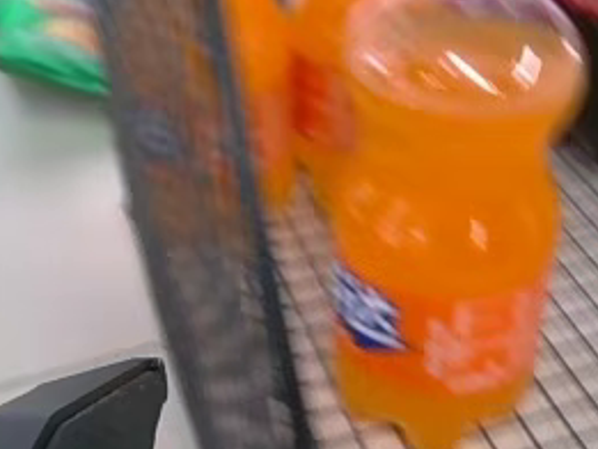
Find a green packet and give the pixel. Return JSON.
Answer: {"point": [49, 5]}
Let me know the depth of the spot at pixel (5, 427). [m] Return JSON.
Answer: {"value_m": 0.080}
camera to the spot at pixel (475, 253) distance pls
[m] Return JSON.
Answer: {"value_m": 0.221}
